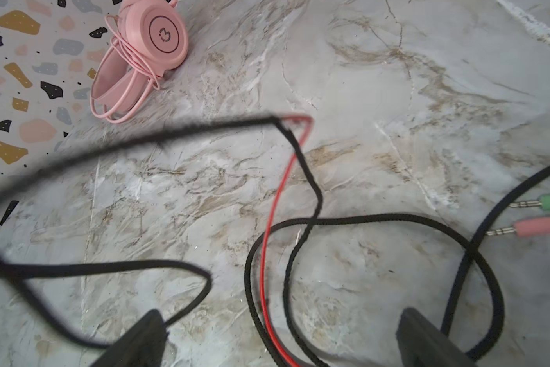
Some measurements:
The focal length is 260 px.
Prompt: Horizontally, relative to the pink over-ear headset at (148, 49), is the pink plug at (541, 225) left or right in the picture?
Response: Right.

Prompt: do the fingertips undershoot the pink over-ear headset at (148, 49) when the gripper goes 16 centimetres forward? (Y/N)
Response: Y.

Prompt: To head to the pink plug at (541, 225), should the pink over-ear headset at (148, 49) move down or up in the image?
Response: Down.

Prompt: Tell me whether the pink over-ear headset at (148, 49) has to head closer to the camera or farther from the camera to reach the pink plug at (541, 225).
Response: Closer.

